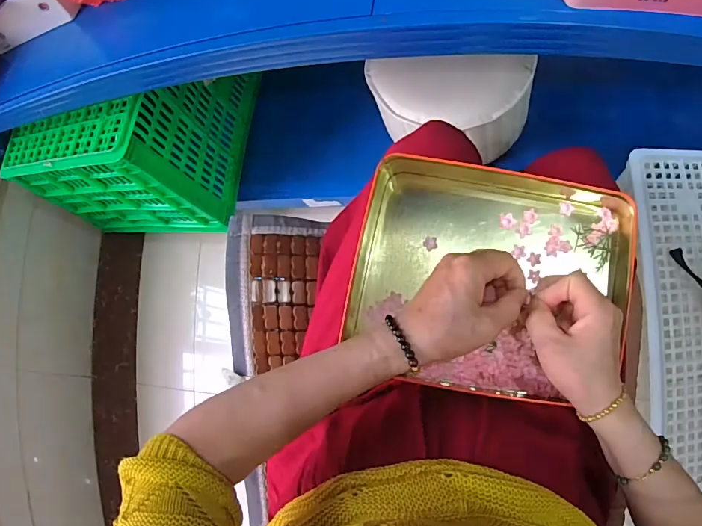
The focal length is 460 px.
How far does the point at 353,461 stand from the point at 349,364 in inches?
3.86

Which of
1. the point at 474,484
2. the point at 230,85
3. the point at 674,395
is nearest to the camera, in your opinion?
the point at 474,484

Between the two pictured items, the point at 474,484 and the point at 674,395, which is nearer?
the point at 474,484

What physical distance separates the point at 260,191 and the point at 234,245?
1.775 ft

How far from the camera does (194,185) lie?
2.987ft

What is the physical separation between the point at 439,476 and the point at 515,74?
67.8 centimetres

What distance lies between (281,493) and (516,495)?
10.05 inches

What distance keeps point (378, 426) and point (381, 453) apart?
0.027 meters

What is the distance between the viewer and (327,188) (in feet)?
3.348

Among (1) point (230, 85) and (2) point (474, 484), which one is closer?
(2) point (474, 484)

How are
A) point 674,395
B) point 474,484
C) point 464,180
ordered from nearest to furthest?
point 474,484 → point 464,180 → point 674,395

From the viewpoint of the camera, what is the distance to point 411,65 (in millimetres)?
761

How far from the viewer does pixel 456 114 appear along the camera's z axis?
735mm

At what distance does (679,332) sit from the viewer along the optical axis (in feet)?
1.680

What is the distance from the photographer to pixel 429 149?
0.480 m

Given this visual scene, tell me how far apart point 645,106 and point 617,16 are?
1.796ft

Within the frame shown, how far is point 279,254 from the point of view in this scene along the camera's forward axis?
0.572m

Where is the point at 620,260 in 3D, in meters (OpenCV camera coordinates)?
(0.259, 0.001, 0.392)

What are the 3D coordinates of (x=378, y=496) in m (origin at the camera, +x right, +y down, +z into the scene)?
(0.011, 0.161, 0.288)

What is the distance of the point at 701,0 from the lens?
1.131 ft

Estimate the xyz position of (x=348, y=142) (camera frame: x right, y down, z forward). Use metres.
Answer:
(-0.011, -0.266, 1.005)

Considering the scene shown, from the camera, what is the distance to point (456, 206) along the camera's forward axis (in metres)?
0.442
